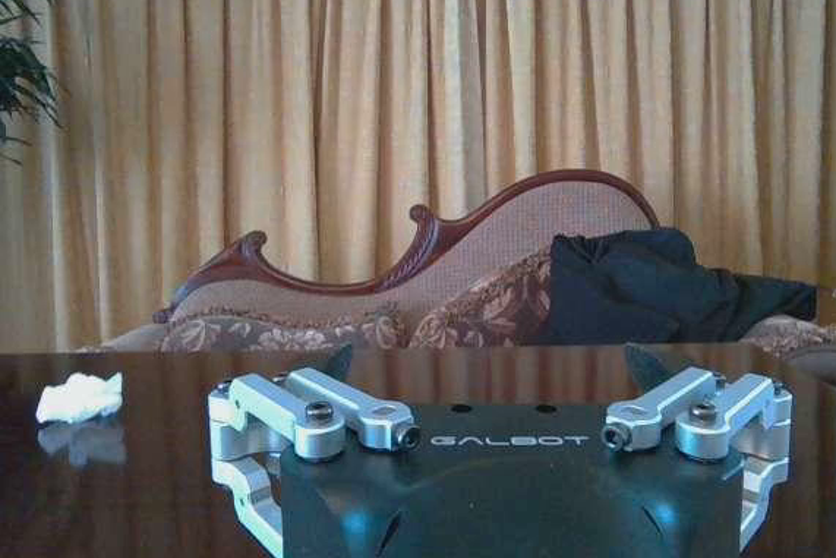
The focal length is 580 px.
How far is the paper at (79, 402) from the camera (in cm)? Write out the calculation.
Physical size: about 4.1 cm
Opposite edges: (79, 374), (79, 421)
Size in pixels = 421 - 374 = 47 px
Depth = focal length * physical size / size in pixels = 580 * 4.1 / 47 = 50.6 cm
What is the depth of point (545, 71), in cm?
244.0
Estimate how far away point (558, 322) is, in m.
1.317
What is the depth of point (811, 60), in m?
2.408
